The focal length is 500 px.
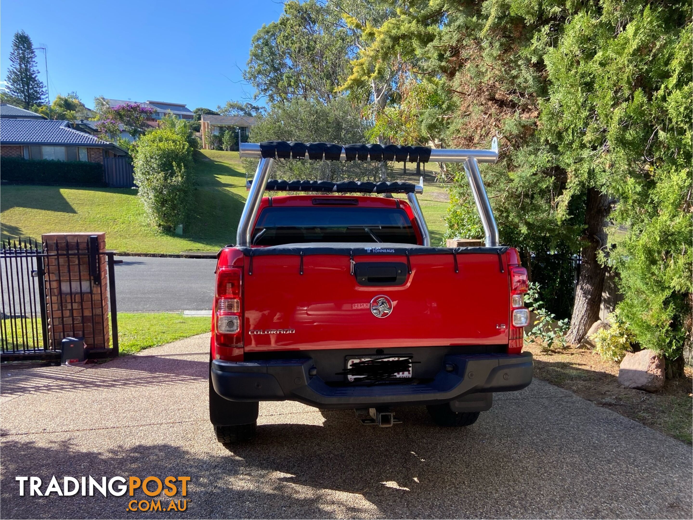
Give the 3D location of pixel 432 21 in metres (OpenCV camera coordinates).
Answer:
(1.43, -3.99, 8.37)

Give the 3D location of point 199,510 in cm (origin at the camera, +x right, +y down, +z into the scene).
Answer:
(-88, 150, 299)

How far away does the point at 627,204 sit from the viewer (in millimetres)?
4801

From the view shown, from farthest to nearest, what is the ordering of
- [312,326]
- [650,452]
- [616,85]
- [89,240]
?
[89,240]
[616,85]
[650,452]
[312,326]

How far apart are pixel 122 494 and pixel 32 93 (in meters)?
86.9

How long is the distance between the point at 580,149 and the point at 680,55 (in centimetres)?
125

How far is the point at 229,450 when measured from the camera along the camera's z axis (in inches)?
149

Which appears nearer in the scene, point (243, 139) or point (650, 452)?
point (650, 452)

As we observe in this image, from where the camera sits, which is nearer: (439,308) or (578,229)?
(439,308)

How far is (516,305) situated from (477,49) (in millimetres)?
5006

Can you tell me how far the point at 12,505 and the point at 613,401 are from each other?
493 cm

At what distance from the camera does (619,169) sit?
4.77m

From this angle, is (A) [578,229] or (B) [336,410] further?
(A) [578,229]

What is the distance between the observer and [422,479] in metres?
3.38

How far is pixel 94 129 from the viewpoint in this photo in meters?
53.3

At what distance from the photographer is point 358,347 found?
125 inches

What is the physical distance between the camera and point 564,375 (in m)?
5.62

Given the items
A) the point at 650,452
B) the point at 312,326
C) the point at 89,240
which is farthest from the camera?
the point at 89,240

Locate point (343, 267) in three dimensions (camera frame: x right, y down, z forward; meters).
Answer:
(-0.02, 0.05, 3.11)

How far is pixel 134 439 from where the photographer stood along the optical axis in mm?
3998

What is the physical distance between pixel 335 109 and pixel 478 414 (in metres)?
22.2

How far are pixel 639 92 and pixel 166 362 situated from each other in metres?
5.91

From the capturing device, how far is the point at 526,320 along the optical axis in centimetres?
339
